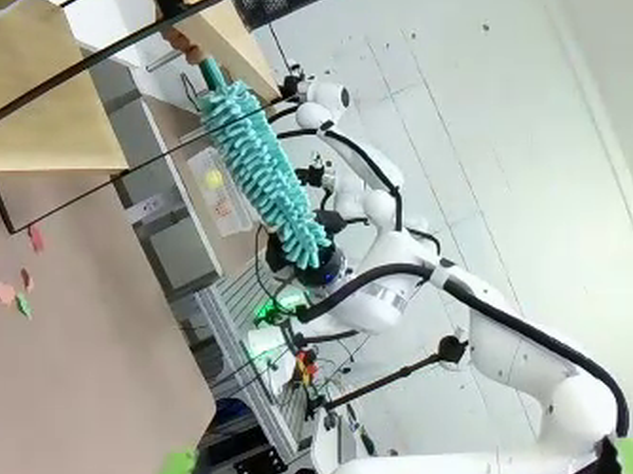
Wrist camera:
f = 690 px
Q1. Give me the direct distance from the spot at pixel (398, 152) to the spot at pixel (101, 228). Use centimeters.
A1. 271.7

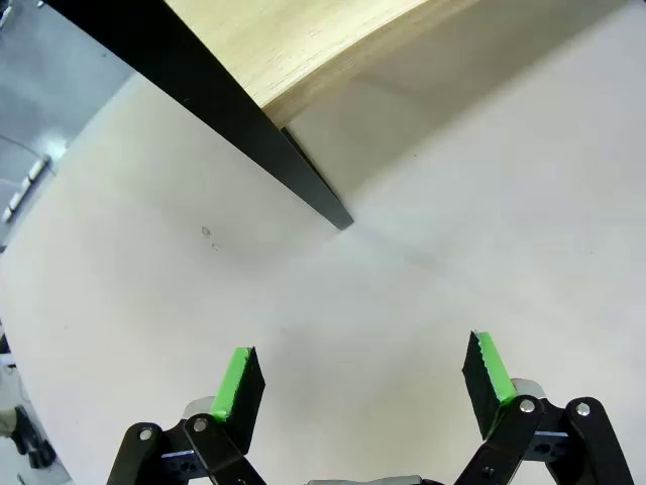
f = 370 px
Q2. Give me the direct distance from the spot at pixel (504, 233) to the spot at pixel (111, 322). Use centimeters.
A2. 31.3

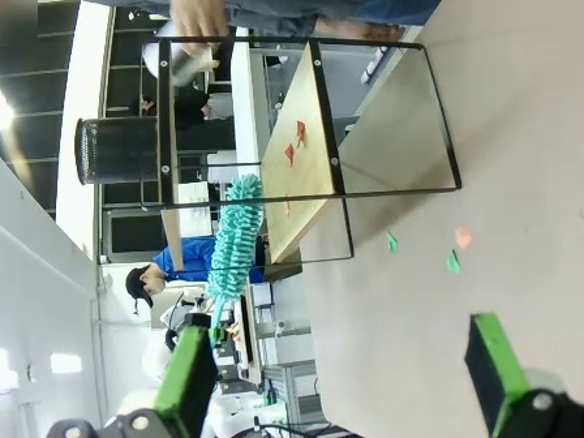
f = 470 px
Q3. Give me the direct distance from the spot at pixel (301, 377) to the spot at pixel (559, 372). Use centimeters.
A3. 237.7

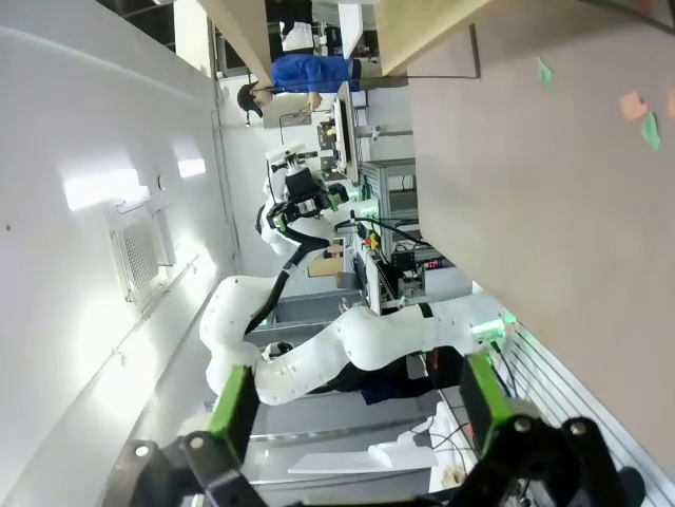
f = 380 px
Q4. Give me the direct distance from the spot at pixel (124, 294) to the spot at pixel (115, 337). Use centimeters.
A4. 35.5

